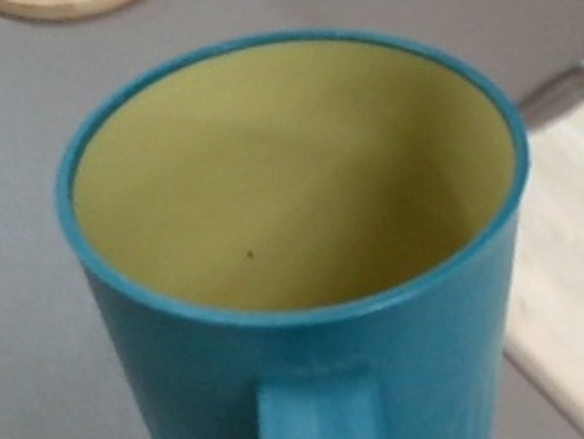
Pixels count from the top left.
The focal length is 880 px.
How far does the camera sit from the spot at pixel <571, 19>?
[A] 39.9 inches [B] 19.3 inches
B
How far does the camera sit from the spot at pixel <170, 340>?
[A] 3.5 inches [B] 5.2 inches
B
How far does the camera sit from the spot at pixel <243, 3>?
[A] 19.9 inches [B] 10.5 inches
A
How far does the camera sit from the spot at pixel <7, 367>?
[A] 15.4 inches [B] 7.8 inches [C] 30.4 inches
A
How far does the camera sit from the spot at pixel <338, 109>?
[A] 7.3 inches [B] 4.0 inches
A
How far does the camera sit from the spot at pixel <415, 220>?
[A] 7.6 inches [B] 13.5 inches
A
